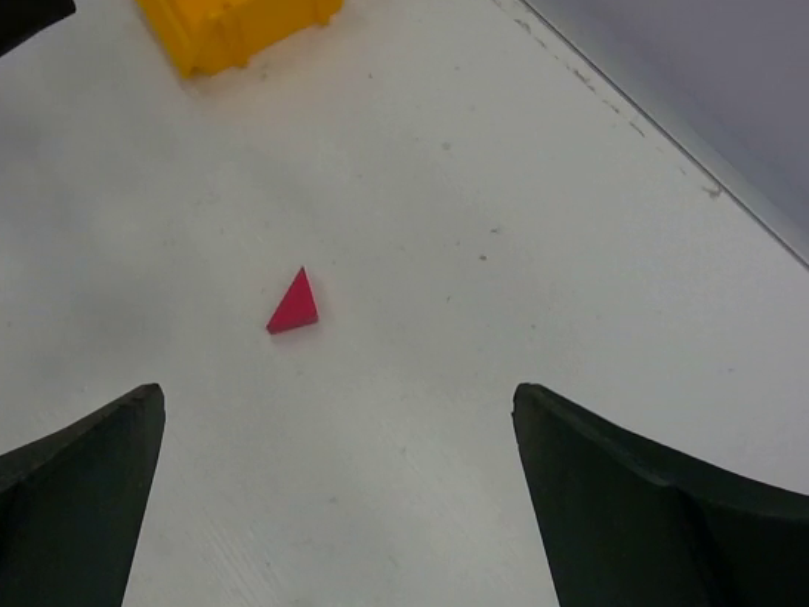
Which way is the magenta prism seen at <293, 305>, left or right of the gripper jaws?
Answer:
Left.
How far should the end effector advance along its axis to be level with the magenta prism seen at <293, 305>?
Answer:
21.3 cm.
